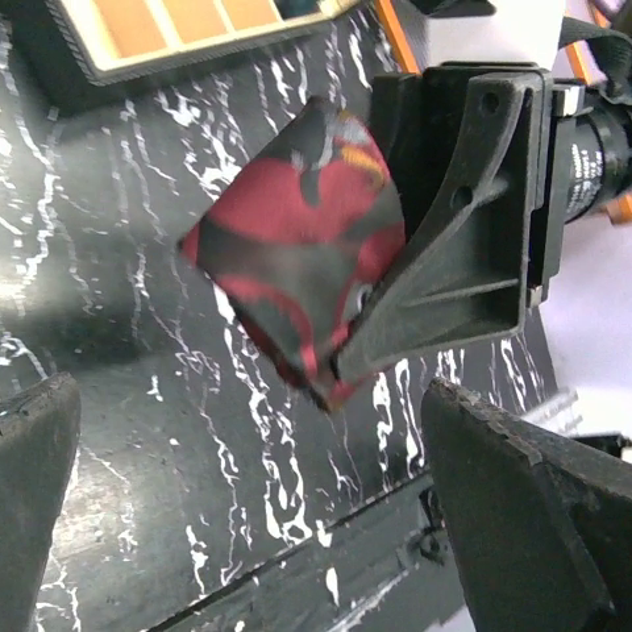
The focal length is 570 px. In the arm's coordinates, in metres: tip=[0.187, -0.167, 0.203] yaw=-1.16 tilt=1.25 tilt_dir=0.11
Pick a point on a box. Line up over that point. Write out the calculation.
Box: pixel (107, 49)
Where the gripper would land: (1, 426)
Error right in the image ~ 0.017 m
Error up in the image ~ 0.204 m
Image right, in the arm's axes = (cos(yaw), sin(yaw)) = (cos(-1.16), sin(-1.16)) = (0.399, -0.917)
Image up, in the arm's axes = (-sin(yaw), cos(yaw)) = (0.917, 0.399)
Move = error right * image right + error up * image up = 0.017 * (0.399, -0.917) + 0.204 * (0.917, 0.399) = (0.194, 0.066) m
New position = tip + move = (0.187, -0.167) + (0.194, 0.066) = (0.381, -0.101) m
Length of the move = sqrt(0.194**2 + 0.066**2) = 0.205 m
Lined up already (within 0.02 m)? 0.205 >= 0.02, so no
